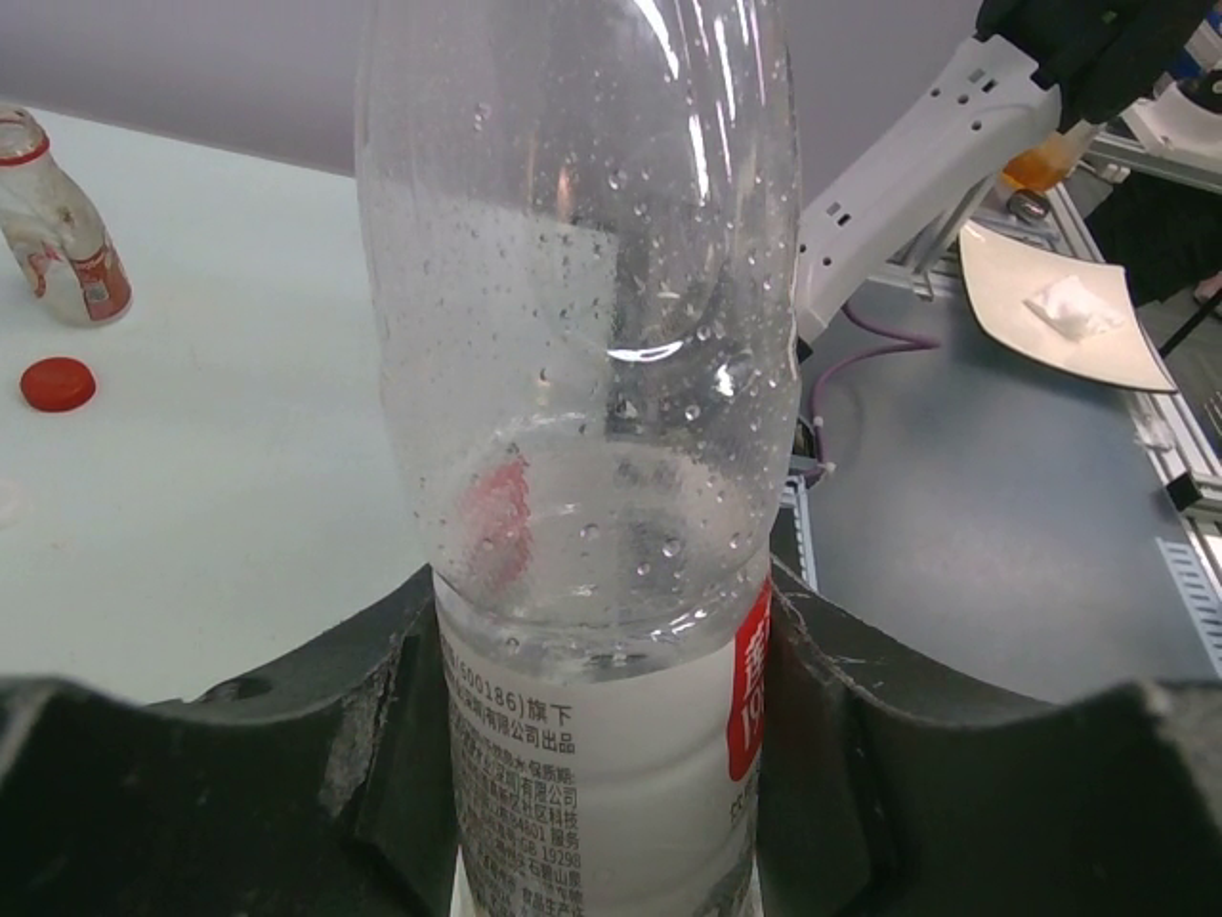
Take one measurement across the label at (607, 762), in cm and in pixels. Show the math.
True size ≈ 4.0 cm
Edges: (454, 775), (757, 750)
Size in the image = √((757 - 454)² + (775 - 750)²) = 304 px
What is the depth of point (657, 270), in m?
0.082
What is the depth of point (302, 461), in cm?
50.4
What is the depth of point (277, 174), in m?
0.674
